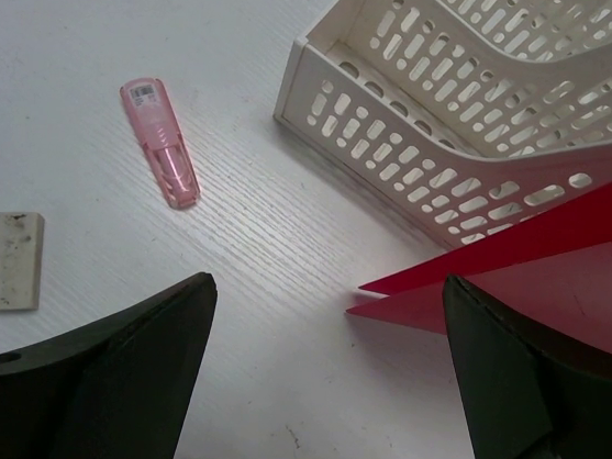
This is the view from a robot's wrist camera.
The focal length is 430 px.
To centre the grey eraser in the frame, would a right or left pan of the camera help?
=> Left
If you covered the half of the photo that doesn't show the grey eraser, which half would stay visible, left or right?
=> Left
